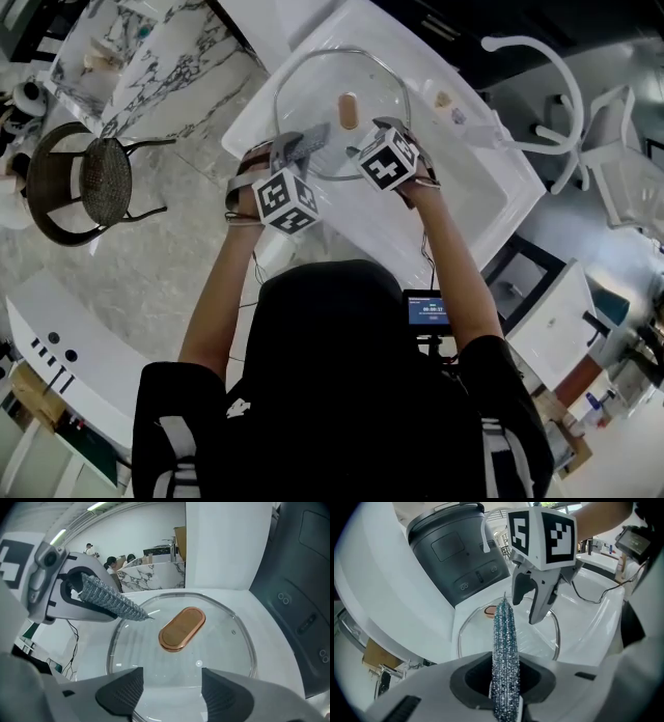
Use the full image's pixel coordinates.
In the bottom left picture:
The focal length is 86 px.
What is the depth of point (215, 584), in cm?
26.9
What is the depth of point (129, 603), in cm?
8.9
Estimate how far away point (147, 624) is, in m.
0.221
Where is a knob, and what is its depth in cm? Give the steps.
Pixel: (183, 628)
Endpoints: (172, 619), (191, 638)
Size in the image = √((191 − 172)² + (638 − 619)²) = 27 px
Physical size ≈ 3.4 cm
Depth = focal length × physical size / size in the image = 86 × 3.4 / 27 = 10.8 cm
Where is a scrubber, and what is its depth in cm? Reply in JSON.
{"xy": [114, 602], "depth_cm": 7.7}
